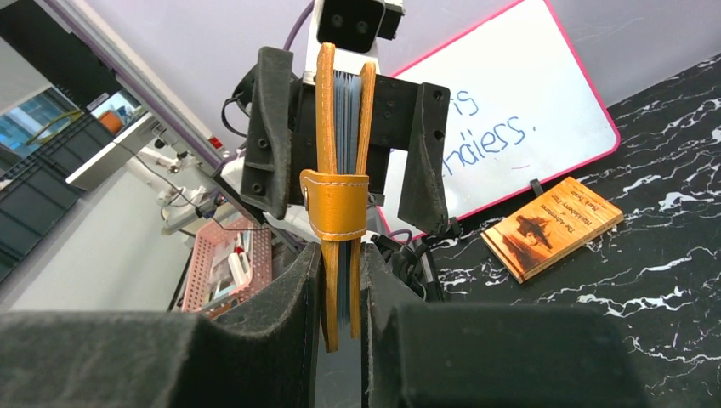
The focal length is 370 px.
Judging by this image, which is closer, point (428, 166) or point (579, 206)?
point (428, 166)

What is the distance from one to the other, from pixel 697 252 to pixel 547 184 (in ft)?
0.744

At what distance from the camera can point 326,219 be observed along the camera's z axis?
13.1 cm

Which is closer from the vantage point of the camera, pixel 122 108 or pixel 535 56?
pixel 535 56

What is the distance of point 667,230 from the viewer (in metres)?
0.491

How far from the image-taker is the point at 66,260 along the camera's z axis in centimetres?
207.4

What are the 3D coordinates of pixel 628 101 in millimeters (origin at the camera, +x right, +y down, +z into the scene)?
(502, -199, 683)

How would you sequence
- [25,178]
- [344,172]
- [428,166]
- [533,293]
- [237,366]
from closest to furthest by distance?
[237,366]
[344,172]
[428,166]
[533,293]
[25,178]

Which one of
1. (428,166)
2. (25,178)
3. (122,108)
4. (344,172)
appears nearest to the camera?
(344,172)

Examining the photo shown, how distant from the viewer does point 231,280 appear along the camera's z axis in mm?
896

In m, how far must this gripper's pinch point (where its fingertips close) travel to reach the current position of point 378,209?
0.573

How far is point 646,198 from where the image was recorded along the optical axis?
537 mm

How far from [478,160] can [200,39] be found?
53.5 cm

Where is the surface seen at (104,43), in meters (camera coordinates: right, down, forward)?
(-0.426, -0.272, 0.604)

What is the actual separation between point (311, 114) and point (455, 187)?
45.9 centimetres

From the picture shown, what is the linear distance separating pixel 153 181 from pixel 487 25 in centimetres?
113.0

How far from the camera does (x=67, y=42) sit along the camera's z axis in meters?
0.614

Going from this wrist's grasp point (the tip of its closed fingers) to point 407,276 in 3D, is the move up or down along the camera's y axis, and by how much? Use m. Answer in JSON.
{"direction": "down", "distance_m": 0.085}

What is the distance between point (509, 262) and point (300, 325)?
54.1 cm

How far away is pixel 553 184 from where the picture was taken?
63.0 cm

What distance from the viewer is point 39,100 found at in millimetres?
2617

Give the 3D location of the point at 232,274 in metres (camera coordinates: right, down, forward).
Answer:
(-0.318, 0.166, 0.909)

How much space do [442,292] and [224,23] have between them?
590 mm

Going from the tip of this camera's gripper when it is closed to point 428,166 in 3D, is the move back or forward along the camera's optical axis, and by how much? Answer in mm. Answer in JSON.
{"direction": "forward", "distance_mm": 86}

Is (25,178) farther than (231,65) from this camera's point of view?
Yes

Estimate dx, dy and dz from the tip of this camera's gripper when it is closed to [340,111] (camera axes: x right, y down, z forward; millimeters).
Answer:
(0, -53, -14)

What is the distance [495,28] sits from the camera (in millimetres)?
632
